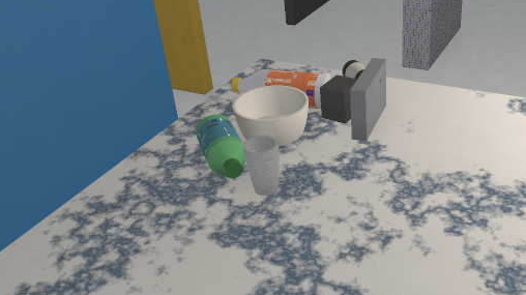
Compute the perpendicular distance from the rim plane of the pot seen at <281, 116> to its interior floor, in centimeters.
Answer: 5.6 cm
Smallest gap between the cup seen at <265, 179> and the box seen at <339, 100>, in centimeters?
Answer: 21.2 cm
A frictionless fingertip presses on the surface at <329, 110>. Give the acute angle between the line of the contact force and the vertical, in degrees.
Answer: 90 degrees
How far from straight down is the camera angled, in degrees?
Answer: 59 degrees
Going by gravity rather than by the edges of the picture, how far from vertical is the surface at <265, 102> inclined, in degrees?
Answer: 13 degrees
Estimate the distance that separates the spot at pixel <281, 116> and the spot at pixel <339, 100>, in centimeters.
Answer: 12.3 cm
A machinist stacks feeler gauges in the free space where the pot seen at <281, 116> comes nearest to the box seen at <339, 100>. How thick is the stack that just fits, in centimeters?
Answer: 3.1 cm
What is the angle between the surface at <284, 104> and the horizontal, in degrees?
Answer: 76 degrees
